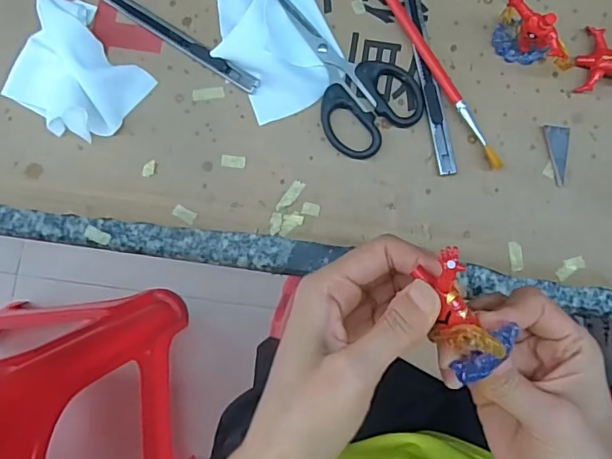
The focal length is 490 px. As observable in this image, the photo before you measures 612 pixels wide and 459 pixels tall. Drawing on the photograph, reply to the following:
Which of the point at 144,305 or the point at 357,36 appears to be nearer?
the point at 357,36

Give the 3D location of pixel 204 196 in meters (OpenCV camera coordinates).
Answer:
(-0.065, -0.024, 0.333)

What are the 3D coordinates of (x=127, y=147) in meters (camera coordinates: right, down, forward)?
(-0.117, -0.057, 0.338)

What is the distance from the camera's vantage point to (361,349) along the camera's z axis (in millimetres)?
209

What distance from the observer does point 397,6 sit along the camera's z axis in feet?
1.023

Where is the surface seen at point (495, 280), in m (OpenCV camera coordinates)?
(0.126, 0.032, 0.319)

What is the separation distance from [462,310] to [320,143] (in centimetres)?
15.2

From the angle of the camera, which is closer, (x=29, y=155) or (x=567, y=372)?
(x=567, y=372)

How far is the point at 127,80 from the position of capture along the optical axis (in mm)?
329

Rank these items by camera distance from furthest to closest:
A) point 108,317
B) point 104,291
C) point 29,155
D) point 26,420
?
point 104,291 → point 108,317 → point 26,420 → point 29,155

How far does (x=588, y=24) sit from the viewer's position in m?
0.304

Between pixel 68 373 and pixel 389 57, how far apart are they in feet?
2.218

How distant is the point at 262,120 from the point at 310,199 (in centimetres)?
6.2

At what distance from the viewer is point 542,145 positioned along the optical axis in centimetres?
30.7

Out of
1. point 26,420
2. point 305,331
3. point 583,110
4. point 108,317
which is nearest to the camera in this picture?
point 305,331

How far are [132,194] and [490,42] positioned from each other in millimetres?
261

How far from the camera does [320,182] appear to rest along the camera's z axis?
1.062 feet

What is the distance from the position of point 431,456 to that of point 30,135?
35.6cm

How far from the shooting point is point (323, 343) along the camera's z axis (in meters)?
0.229

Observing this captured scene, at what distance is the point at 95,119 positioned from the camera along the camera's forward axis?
0.329 metres

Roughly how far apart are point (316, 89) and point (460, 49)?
10.2cm

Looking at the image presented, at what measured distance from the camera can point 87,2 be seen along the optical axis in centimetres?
34.1

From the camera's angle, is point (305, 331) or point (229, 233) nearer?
point (305, 331)
